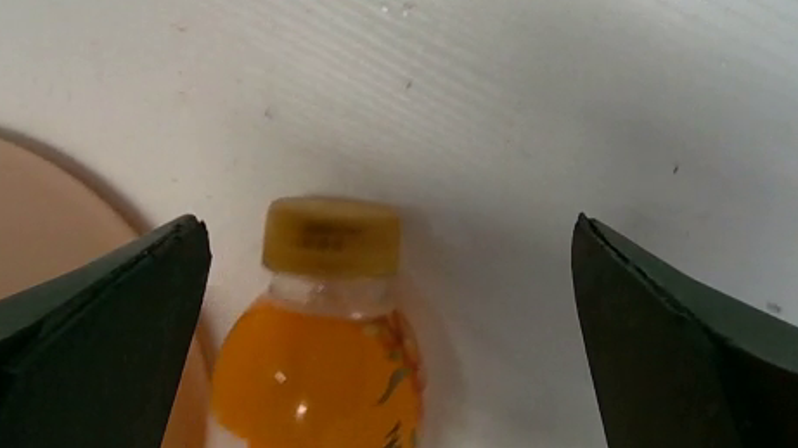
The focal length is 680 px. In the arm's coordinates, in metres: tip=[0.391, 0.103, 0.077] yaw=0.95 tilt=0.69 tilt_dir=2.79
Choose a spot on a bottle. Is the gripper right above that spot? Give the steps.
Bottle: at (319, 379)
Spot straight below the gripper: (444, 164)
Offset right in the image ≈ -0.020 m
Offset up in the image ≈ -0.043 m
Image right, in the arm's axes = (cos(yaw), sin(yaw)) = (cos(0.95), sin(0.95)) = (0.582, 0.813)
Image up, in the arm's axes = (-sin(yaw), cos(yaw)) = (-0.813, 0.582)
Move = offset right × image right + offset up × image up = -0.020 × (0.582, 0.813) + (-0.043) × (-0.813, 0.582) = (0.023, -0.041) m
Goal = tip + move = (0.391, 0.103) + (0.023, -0.041) = (0.414, 0.062) m
Length of the move = √(0.023² + (-0.041)²) = 0.047 m
Lined up (within 0.02 m)? 0.047 ≥ 0.02, so no
